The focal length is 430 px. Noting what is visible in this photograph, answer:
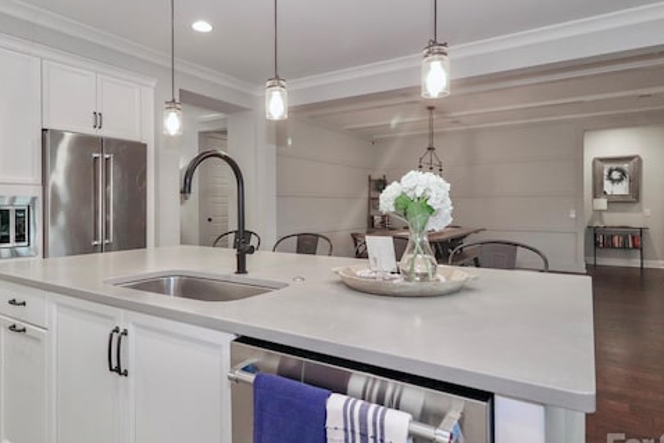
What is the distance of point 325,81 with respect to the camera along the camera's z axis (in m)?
5.14

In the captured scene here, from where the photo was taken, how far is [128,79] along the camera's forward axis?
3.99 metres

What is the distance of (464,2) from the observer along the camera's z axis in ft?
10.9

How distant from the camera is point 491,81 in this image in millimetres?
4707

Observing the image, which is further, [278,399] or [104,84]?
[104,84]

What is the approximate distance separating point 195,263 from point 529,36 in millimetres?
3531

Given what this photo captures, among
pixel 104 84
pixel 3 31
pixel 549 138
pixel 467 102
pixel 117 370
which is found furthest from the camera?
pixel 549 138

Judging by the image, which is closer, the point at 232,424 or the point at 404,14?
the point at 232,424

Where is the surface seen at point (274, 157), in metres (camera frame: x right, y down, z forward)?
(-0.81, -0.88, 5.91)

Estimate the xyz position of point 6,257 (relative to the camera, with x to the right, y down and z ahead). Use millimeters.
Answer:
(-2448, 271, 3101)

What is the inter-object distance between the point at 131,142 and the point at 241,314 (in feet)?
11.0

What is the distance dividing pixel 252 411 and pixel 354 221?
25.6 ft

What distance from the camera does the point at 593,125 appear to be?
25.1 ft

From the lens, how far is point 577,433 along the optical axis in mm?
946

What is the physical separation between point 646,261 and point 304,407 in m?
9.29

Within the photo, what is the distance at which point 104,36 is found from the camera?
3735mm

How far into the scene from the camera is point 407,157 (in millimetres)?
9274

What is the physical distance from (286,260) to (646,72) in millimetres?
4854

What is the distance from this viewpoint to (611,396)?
2687 mm

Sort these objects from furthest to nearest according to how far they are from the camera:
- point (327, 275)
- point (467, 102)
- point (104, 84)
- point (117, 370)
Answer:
point (467, 102), point (104, 84), point (327, 275), point (117, 370)

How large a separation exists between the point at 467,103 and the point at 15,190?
220 inches

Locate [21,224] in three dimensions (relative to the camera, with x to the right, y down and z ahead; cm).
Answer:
(-239, 2, 318)
